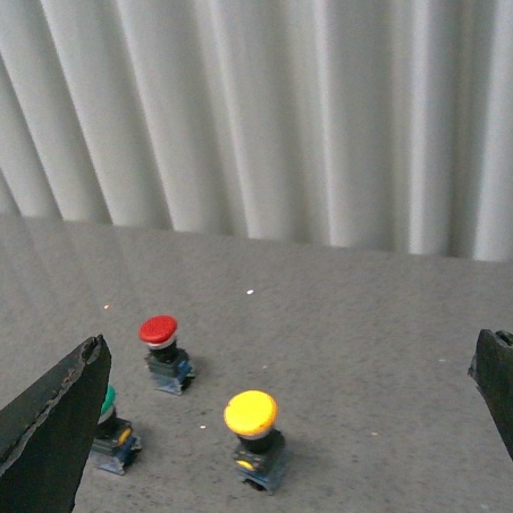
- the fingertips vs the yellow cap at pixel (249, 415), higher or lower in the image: higher
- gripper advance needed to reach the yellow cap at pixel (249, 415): 142 mm
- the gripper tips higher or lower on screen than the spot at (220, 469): higher
